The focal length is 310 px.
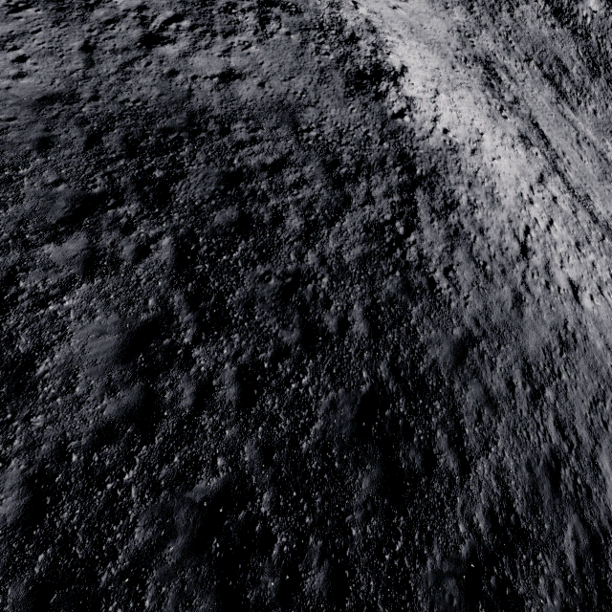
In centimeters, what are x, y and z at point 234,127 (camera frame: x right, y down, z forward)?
(-262, -656, 1125)

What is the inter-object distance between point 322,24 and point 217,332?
2013 cm

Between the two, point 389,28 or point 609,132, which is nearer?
point 389,28

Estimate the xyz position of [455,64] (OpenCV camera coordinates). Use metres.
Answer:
(13.45, -21.70, 27.50)

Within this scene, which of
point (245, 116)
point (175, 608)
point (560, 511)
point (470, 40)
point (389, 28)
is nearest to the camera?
point (175, 608)

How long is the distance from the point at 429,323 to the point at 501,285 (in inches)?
184

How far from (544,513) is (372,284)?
7661mm

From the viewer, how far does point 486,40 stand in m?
36.8

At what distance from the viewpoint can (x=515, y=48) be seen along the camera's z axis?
40.0m

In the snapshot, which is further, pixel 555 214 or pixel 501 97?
pixel 501 97

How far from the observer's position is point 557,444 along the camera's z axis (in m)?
9.27

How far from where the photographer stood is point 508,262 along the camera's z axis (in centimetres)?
1324

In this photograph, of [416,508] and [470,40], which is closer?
[416,508]

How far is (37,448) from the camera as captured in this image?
5.83 metres

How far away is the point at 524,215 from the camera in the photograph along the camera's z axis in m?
16.5

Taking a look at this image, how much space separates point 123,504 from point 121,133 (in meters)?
10.2

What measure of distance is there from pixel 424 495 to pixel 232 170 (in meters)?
10.9

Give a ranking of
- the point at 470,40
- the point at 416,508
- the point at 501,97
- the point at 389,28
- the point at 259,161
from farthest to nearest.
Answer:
the point at 470,40 > the point at 501,97 > the point at 389,28 > the point at 259,161 > the point at 416,508

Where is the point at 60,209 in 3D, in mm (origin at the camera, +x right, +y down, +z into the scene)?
(-6397, -2506, 7980)

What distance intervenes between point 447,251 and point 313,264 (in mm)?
5957

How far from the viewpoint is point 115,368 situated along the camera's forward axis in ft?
22.3

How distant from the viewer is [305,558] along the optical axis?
6184mm

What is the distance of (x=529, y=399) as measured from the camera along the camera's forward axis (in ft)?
32.1
